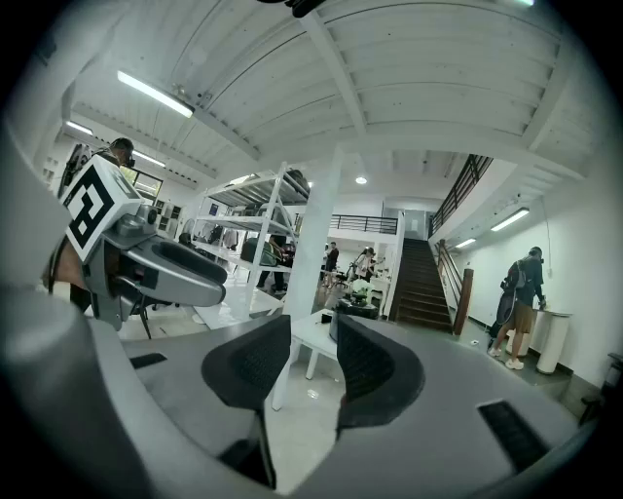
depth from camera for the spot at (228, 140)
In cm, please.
Approximately 194.2 cm.
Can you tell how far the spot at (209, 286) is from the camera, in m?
0.117 m, roughly.
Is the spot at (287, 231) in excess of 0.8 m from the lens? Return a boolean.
true
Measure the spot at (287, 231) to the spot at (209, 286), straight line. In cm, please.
That's roughly 149.6 cm.
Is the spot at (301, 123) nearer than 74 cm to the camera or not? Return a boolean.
false
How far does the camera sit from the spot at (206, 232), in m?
It's 4.800 m away.
